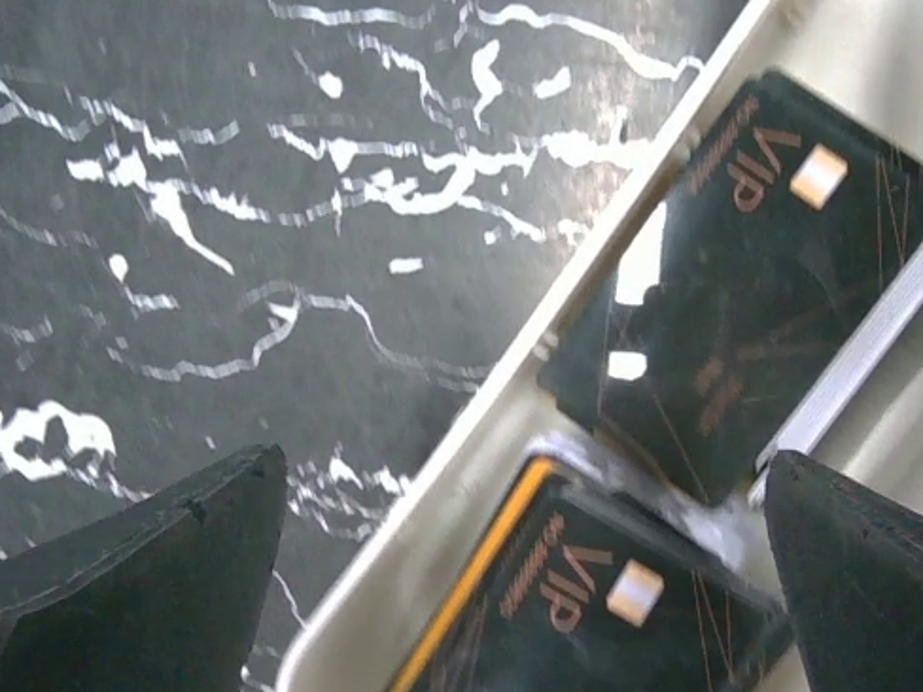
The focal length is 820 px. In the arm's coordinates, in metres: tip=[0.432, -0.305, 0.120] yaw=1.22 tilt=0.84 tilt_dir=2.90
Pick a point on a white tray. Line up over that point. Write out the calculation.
White tray: at (874, 16)
Going straight down, the gripper lands at: (547, 440)
Offset right in the picture ≈ 0.087 m
Offset up in the picture ≈ 0.115 m
Picture right, in the arm's axes = (cos(yaw), sin(yaw)) = (cos(1.22), sin(1.22)) = (0.344, 0.939)
Picture up, in the arm's axes = (-sin(yaw), cos(yaw)) = (-0.939, 0.344)
Move = offset right × picture right + offset up × picture up = 0.087 × (0.344, 0.939) + 0.115 × (-0.939, 0.344) = (-0.078, 0.121) m
Goal = tip + move = (0.432, -0.305) + (-0.078, 0.121) = (0.354, -0.184) m
Distance to move = √((-0.078)² + 0.121²) = 0.144 m
Lined up before moving (within 0.02 m)? 0.144 ≥ 0.02, so no
